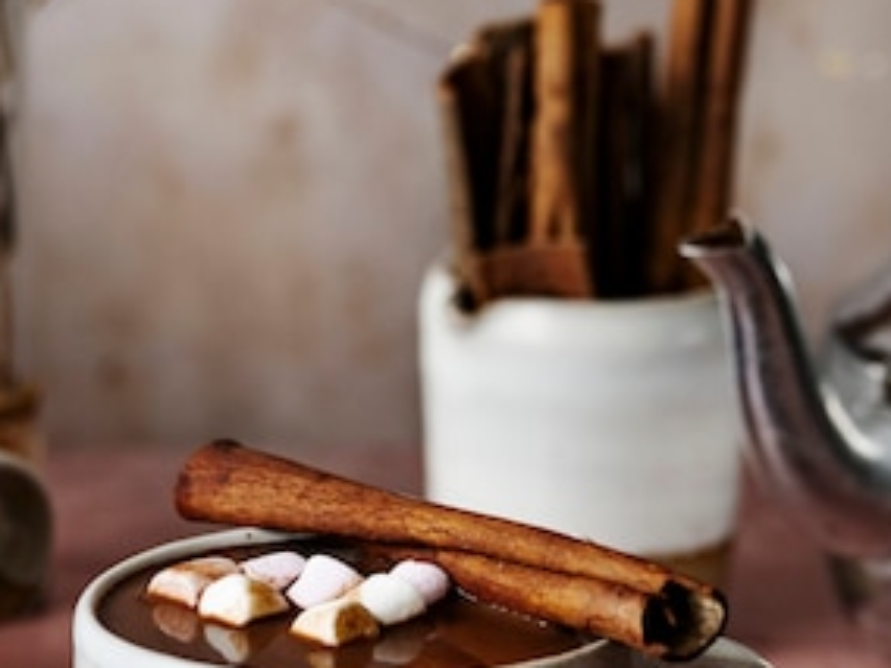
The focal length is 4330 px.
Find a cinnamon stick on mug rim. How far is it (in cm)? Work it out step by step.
Pixel: (462, 547)
Edges: (186, 465), (720, 628)
Size in the image = sqrt((720 - 186)^2 + (628 - 465)^2) = 558 px
Actual size: about 10.6 cm
Distance = focal length * actual size / size in the image = 4330 * 10.6 / 558 = 82.3 cm
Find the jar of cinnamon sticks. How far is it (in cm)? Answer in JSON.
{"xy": [600, 246], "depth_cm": 106.9}
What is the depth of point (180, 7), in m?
1.228
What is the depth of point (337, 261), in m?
1.259
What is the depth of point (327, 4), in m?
1.231
